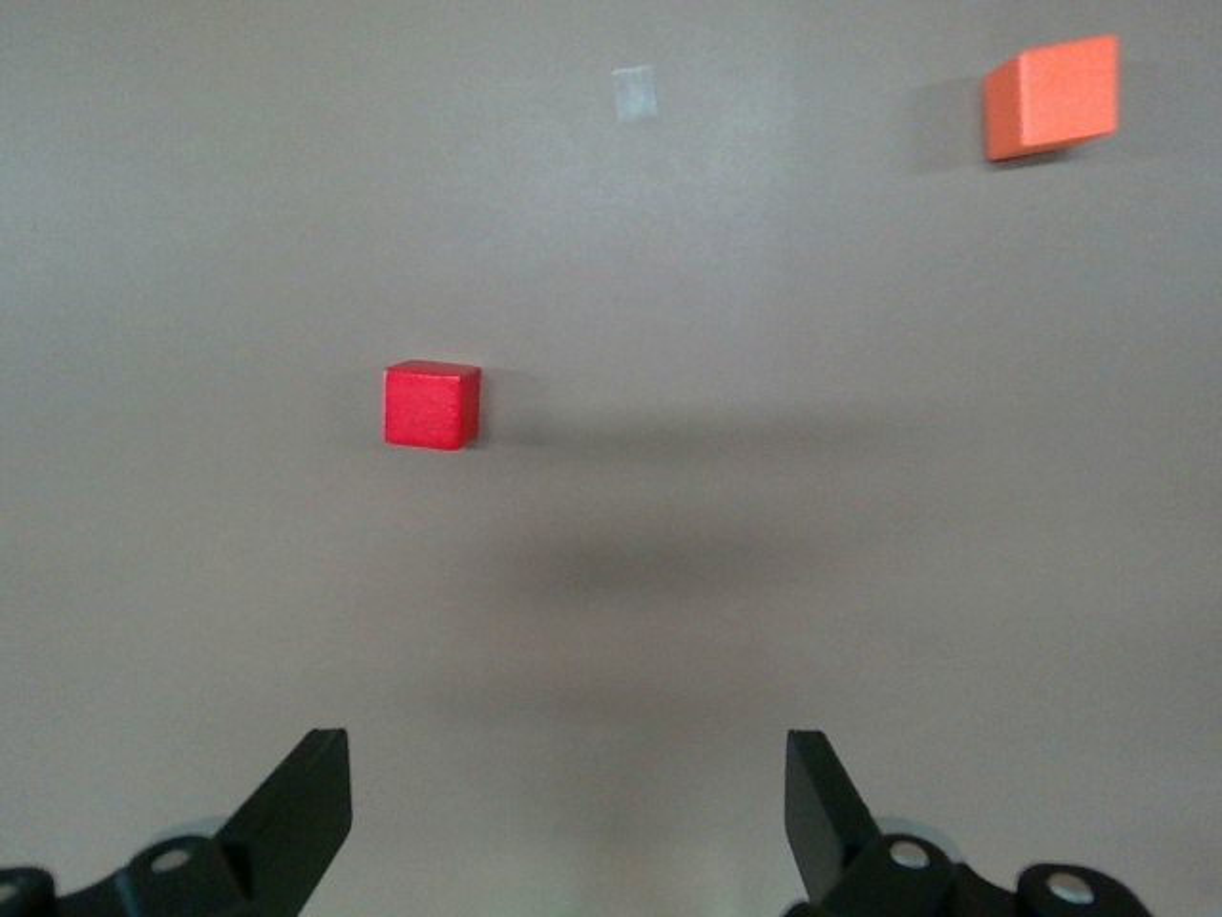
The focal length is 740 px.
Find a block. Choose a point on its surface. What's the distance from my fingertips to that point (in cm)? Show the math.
Where the fingertips would meet: at (570, 746), depth ~ 16.4 cm
Block: at (1054, 96), depth ~ 40.1 cm
Ahead = object depth - fingertip depth = 40.1 - 16.4 = 23.7 cm
Right of the fingertips ~ 25.0 cm
Down from the fingertips ~ -26.5 cm
Total distance = sqrt(ahead**2 + right**2 + down**2) = sqrt(23.7**2 + 25.0**2 + (-26.5)**2) = 43.5 cm
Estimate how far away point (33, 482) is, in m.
0.55
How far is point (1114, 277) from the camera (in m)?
0.46
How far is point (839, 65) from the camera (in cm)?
44.2
